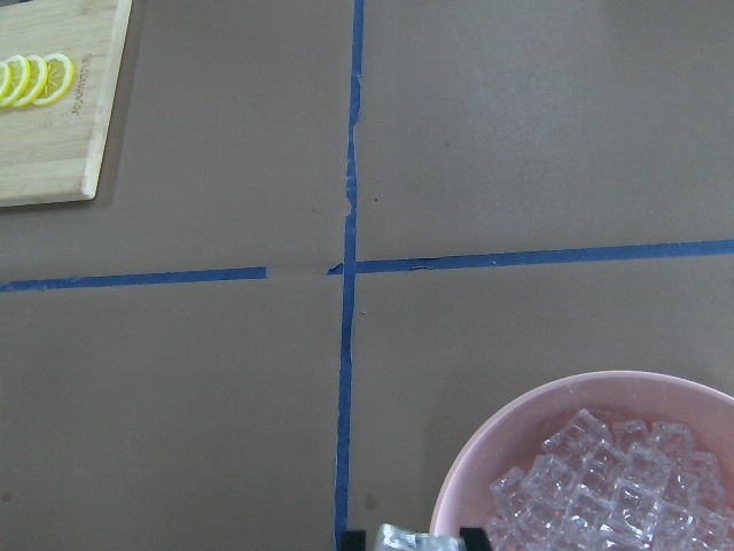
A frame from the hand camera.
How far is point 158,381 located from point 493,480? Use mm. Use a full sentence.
The distance of point 158,381 from point 493,480 is about 280 mm.
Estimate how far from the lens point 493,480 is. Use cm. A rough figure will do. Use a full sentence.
Relative to the camera, point 493,480 sits at a depth of 33 cm.
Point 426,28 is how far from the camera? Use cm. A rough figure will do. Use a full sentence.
Point 426,28 lies at roughly 48 cm from the camera.
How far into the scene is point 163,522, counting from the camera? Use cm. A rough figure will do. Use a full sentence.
The estimated depth of point 163,522 from the camera is 41 cm.
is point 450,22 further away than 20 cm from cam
Yes
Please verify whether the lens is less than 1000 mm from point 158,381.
Yes
